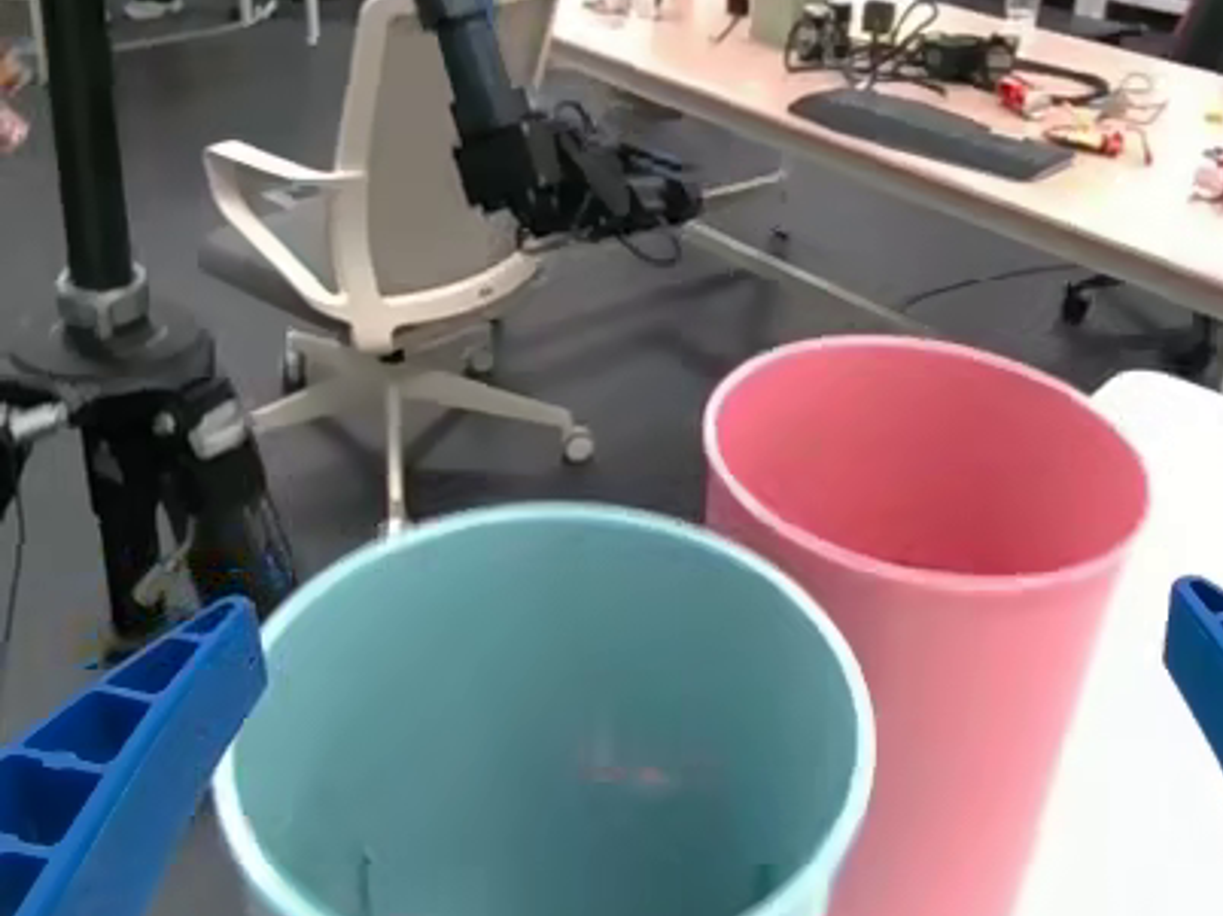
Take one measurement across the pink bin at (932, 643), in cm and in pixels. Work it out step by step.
Actual size ~ 22.4 cm
Opposite edges: (891, 338), (1013, 901)
Apparent size = sqrt((1013 - 891)**2 + (901 - 338)**2) = 576 px
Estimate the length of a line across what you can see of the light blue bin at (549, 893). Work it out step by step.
Actual size ~ 13.0 cm
Opposite edges: (241, 879), (838, 879)
Apparent size = 838 - 241 = 597 px
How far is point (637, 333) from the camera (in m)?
2.844
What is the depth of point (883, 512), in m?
0.526
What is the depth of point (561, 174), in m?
0.620
